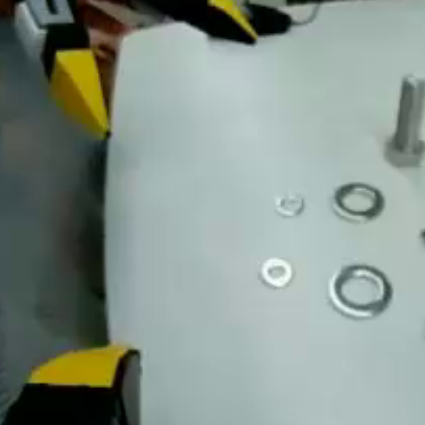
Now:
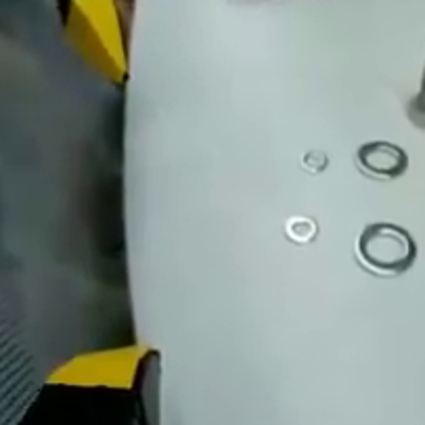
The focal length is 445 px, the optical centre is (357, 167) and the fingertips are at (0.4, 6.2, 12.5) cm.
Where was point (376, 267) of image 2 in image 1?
[351, 309]
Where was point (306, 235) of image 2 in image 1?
[282, 279]
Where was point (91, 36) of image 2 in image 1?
[74, 94]
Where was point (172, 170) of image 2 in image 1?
[153, 217]
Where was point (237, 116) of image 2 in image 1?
[215, 162]
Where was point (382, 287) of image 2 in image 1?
[359, 329]
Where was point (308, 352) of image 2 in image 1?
[286, 393]
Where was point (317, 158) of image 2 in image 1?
[293, 201]
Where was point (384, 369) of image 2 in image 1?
[361, 409]
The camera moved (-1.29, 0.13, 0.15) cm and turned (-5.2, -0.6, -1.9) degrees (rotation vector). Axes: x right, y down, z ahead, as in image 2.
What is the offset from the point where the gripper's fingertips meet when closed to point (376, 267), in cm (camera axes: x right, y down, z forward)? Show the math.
Match in image 1: (351, 309)
Lens distortion: small
Without the rotation = (351, 309) rotated by (5.2, 0.6, 1.9) degrees = (352, 265)
Shift in x = 352 - 376 = -24 px
Pixels from centre = 352 - 357 = -5 px
Depth = (focal length × move right - pixels from centre × move ahead) / shift = (445 × (-1.29) - (-5) × 0.15) / (-24) = (-574.05 - (-0.75)) / (-24) = -573.3 / (-24) = 23.9 cm
Right of the camera = (x - centre x) × depth / focal length = (376 - 357) × 23.9 / 445 = 1.0 cm
Down from the camera = (y - centre y) × depth / focal length = (267 - 167) × 23.9 / 445 = 5.4 cm
From the fingertips = (right, down, depth) - fingertips = (1.0, 5.4, 23.9) - (0.4, 6.2, 12.5) = (0.6, -0.8, 11.4) cm
Would closing now pinch that exact spot? no
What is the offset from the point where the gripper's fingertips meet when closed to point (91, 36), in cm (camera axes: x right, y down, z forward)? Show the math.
Match in image 1: (74, 94)
Lens distortion: too large to triangulate
Depth by eye ≈ 17.2 cm
Right of the camera ≈ -12.2 cm
Down from the camera ≈ -6.0 cm
From the fingertips = (right, down, depth) - fingertips = (-12.2, -6.0, 17.2) - (0.4, 6.2, 12.5) = (-12.6, -12.2, 4.7) cm
Would closing now pinch that exact spot? no
